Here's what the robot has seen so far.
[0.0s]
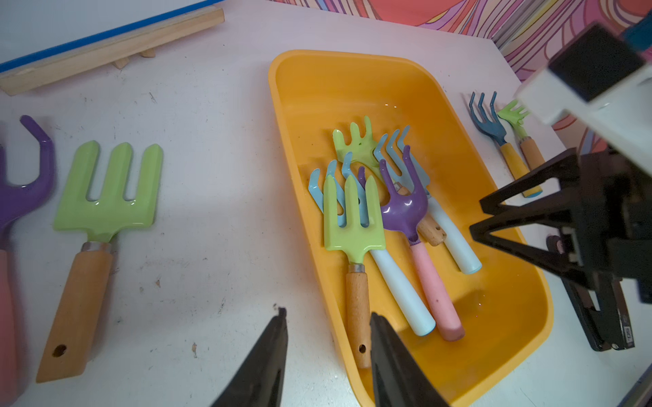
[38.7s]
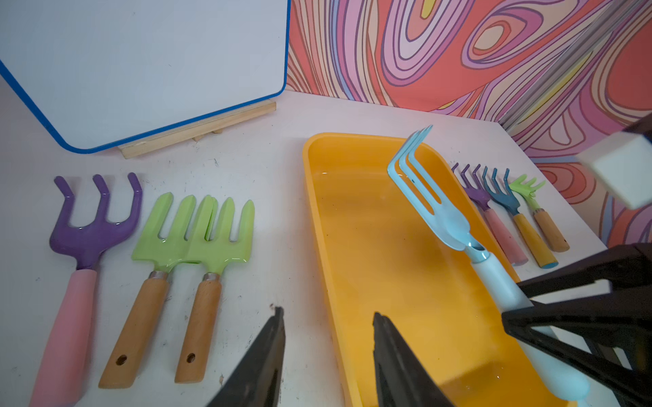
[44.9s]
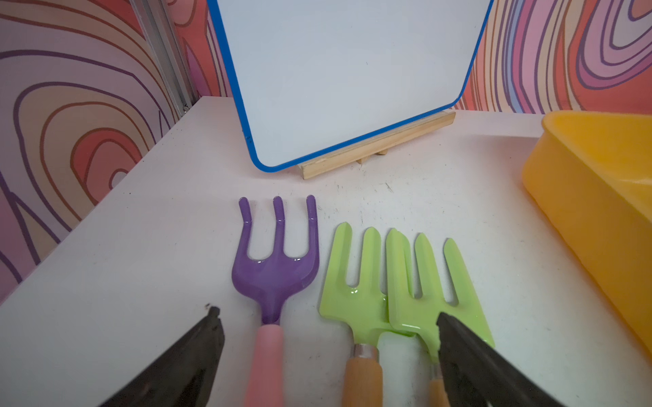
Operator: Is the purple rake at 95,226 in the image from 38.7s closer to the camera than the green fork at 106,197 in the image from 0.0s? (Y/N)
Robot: N
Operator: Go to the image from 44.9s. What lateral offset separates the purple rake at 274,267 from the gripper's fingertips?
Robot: 0.042 metres to the left
